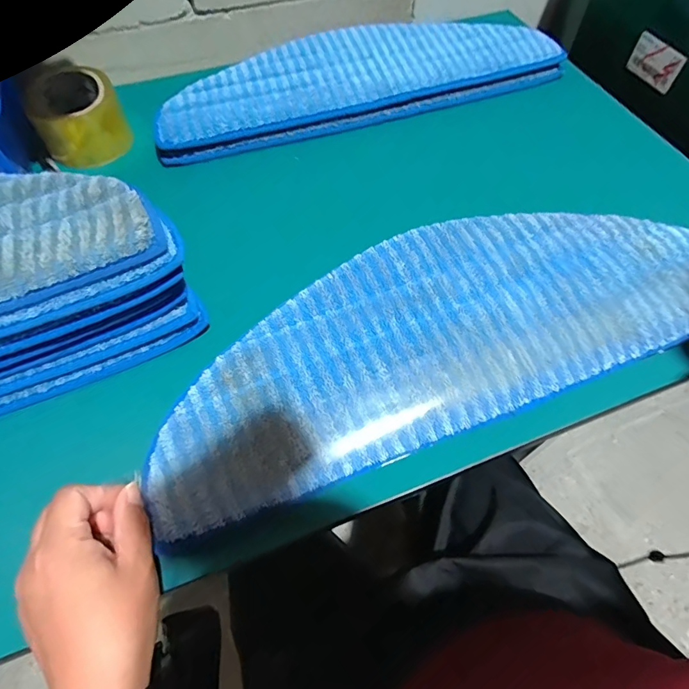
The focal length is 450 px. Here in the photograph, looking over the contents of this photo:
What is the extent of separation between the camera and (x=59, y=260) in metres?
0.291

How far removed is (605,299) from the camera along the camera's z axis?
1.151ft

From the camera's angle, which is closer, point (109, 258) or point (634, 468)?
point (109, 258)

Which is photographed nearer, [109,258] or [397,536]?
[109,258]

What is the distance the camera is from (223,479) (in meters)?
0.287

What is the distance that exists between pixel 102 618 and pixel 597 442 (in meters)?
1.141

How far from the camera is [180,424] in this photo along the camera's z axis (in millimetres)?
299

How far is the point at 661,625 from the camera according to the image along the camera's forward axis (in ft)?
2.963

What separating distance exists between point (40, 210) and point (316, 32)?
45.7cm

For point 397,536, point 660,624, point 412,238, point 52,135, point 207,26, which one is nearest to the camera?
point 412,238

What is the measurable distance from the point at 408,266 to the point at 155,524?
9.95 inches

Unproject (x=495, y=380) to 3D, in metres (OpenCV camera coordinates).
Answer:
(0.109, 0.026, 0.322)

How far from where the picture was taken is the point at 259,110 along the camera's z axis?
503 mm

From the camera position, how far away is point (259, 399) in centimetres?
30.8

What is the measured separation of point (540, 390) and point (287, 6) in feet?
1.876

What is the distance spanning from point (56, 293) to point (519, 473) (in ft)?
1.806

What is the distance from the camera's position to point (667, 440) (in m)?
1.087

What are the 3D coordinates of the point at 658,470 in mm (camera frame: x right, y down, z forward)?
(752, 303, 1071)

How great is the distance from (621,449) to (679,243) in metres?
0.875

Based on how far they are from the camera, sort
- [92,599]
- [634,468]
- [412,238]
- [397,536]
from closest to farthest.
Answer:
[92,599], [412,238], [397,536], [634,468]

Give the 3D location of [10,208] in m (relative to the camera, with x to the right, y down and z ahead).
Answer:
(-0.236, -0.096, 0.315)

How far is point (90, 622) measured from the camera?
0.225 m
